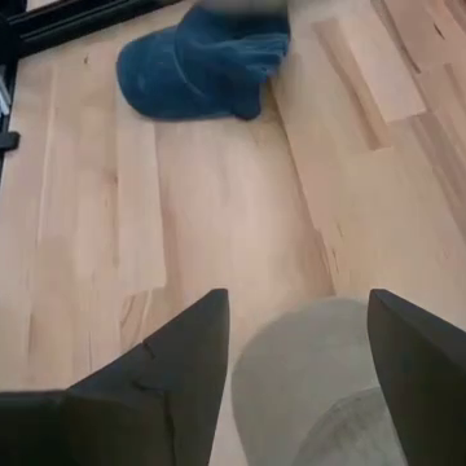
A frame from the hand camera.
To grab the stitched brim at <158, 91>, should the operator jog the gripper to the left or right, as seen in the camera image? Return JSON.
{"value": "left"}

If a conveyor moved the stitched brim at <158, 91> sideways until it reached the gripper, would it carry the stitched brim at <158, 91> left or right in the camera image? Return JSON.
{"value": "right"}

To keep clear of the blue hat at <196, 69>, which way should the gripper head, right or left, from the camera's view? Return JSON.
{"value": "right"}

